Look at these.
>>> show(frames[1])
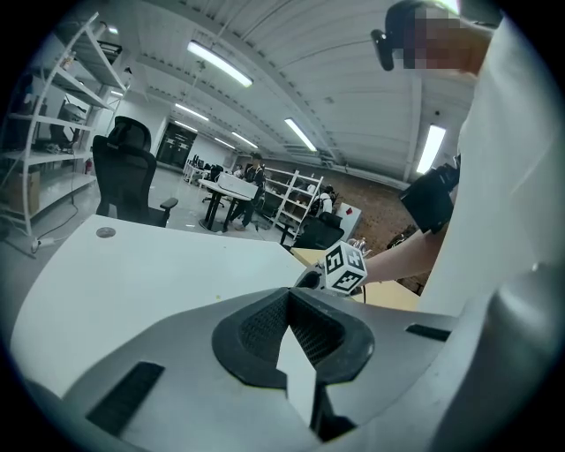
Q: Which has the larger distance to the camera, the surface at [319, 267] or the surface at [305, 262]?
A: the surface at [305, 262]
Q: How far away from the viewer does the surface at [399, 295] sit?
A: 721 millimetres
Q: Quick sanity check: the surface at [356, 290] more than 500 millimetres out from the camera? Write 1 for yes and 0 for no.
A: 0
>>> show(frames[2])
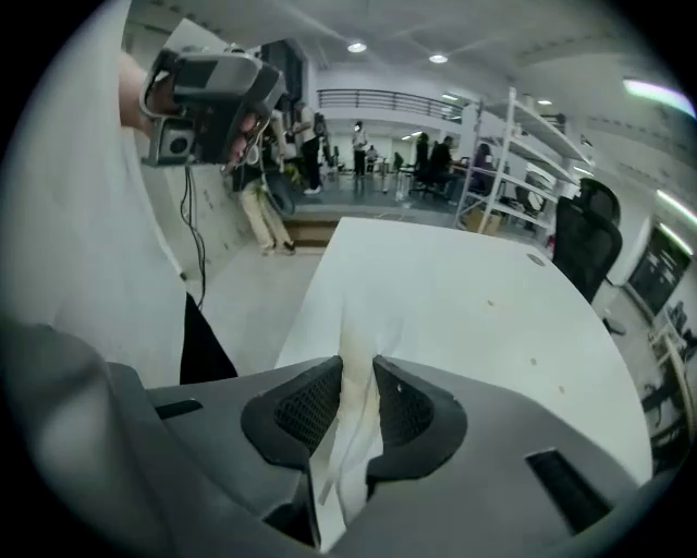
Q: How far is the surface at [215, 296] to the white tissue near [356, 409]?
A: 1699 millimetres
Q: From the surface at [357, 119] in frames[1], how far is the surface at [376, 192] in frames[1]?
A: 2011 millimetres
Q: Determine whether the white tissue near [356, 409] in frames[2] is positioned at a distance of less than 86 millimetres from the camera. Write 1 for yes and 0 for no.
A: 0
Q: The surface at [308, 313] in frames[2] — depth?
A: 167 millimetres
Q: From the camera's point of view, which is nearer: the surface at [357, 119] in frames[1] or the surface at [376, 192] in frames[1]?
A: the surface at [357, 119] in frames[1]
